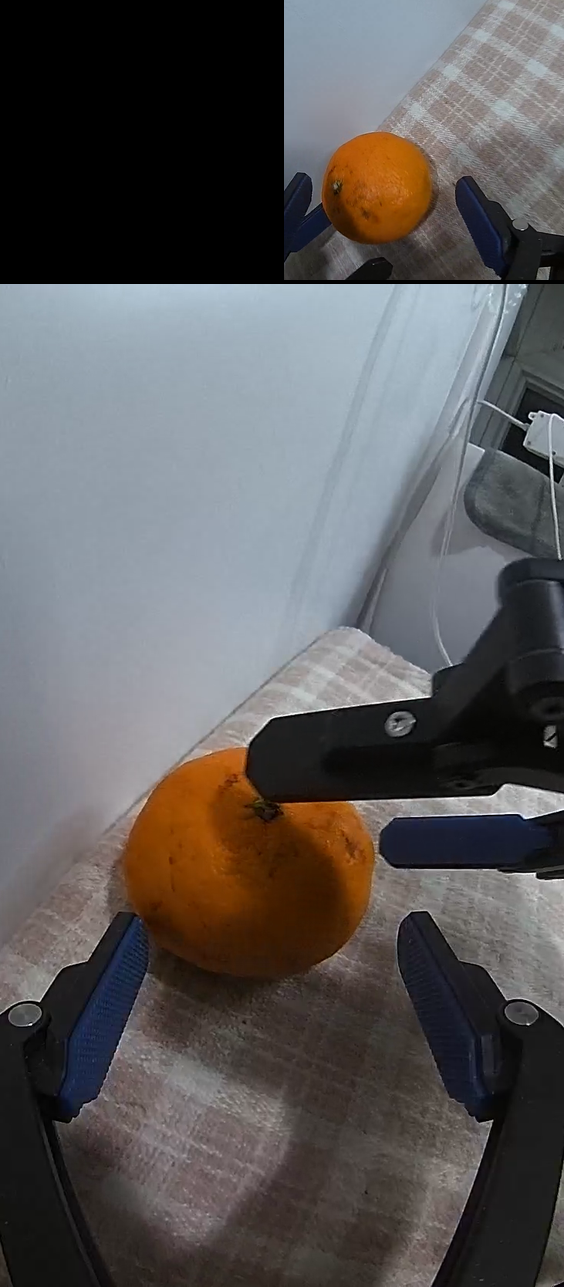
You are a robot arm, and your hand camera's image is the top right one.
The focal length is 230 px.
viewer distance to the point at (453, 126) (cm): 18.8
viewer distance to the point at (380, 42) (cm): 17.3
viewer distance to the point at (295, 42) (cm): 13.3
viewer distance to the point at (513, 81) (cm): 17.2
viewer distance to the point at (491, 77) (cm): 18.2
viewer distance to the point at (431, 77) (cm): 21.0
